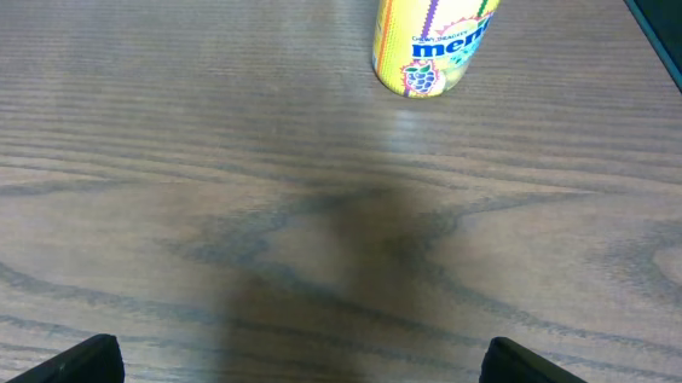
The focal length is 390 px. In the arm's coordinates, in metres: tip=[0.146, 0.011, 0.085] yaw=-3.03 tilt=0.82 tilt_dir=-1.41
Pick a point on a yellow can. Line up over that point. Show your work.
Yellow can: at (431, 30)
Where the gripper would land: (306, 362)
Gap right in the image ≈ 0.061 m
Gap up in the image ≈ 0.148 m
Image right, in the arm's axes = (cos(yaw), sin(yaw)) = (cos(-3.03), sin(-3.03)) = (-0.994, -0.111)
Image up, in the arm's axes = (-sin(yaw), cos(yaw)) = (0.111, -0.994)
Move = gap right · image right + gap up · image up = 0.061 · (-0.994, -0.111) + 0.148 · (0.111, -0.994) = (-0.044, -0.154) m
New position = tip + move = (0.146, 0.011) + (-0.044, -0.154) = (0.102, -0.143) m
Length of the move = √((-0.044)² + (-0.154)²) = 0.160 m
Lined up before moving (within 0.02 m)? 0.160 ≥ 0.02, so no
